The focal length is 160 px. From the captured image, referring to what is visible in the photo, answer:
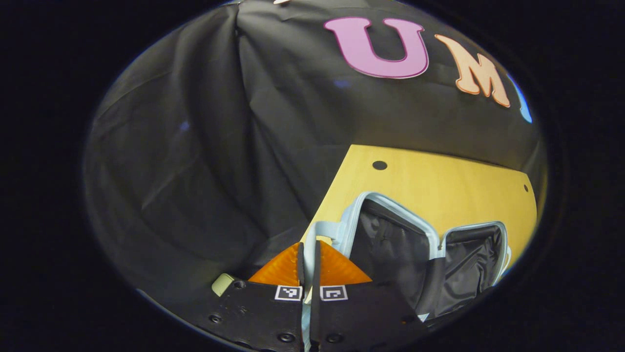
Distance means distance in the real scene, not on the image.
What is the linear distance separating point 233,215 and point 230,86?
61.6 centimetres

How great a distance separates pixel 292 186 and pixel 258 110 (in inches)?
19.70

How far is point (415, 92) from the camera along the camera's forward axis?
1.217ft

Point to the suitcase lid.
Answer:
[390, 239]

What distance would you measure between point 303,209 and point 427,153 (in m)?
0.797

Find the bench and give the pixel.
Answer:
(439, 181)

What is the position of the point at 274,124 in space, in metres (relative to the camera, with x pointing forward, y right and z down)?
(0.665, -0.173, -0.282)

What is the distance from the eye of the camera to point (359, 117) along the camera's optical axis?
0.566 metres

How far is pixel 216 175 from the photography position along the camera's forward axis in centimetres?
51.9

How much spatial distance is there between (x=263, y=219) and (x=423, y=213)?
73.3cm

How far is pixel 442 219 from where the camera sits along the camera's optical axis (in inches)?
12.16

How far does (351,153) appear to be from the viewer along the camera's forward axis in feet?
2.093

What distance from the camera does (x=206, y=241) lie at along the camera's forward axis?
1.668 ft

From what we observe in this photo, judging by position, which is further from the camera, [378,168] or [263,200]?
[263,200]

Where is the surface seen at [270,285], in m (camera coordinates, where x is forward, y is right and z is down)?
(0.066, -0.023, 0.068)

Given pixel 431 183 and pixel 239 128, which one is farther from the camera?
pixel 239 128

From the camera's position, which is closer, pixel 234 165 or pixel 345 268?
pixel 345 268

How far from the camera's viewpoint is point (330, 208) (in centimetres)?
44.8

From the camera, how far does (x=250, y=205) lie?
0.696 meters
